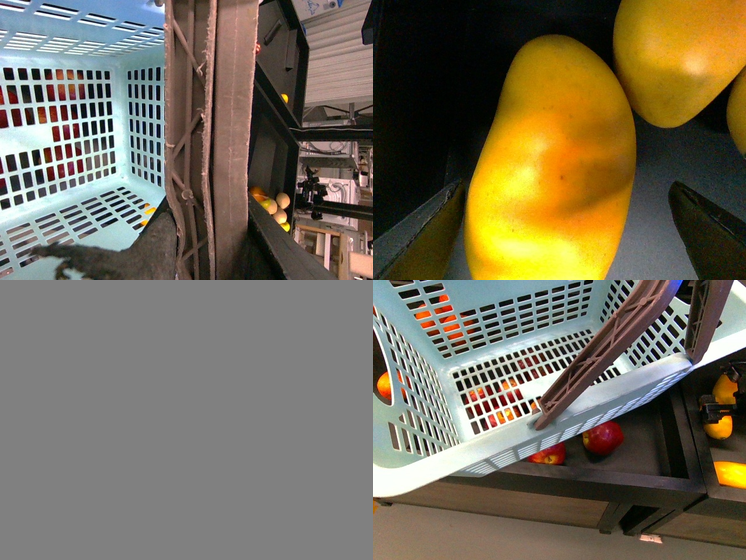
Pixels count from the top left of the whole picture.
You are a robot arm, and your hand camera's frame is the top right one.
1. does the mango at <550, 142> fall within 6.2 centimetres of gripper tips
yes
